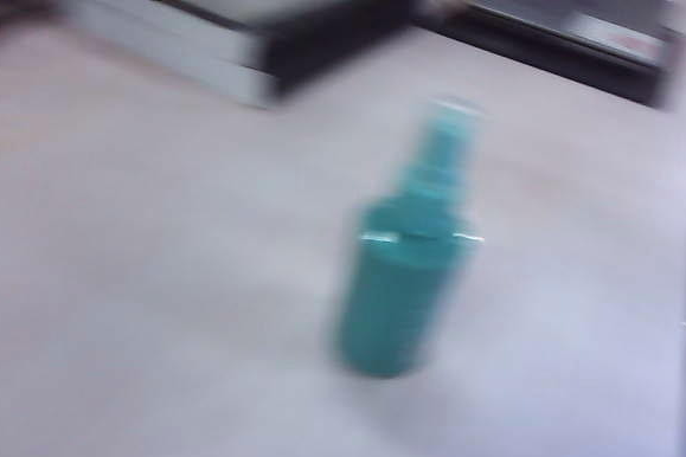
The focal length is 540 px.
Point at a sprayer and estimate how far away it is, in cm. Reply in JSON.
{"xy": [406, 272], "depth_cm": 20.1}
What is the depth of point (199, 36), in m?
0.409
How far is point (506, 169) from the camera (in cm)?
40.5
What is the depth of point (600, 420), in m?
0.247
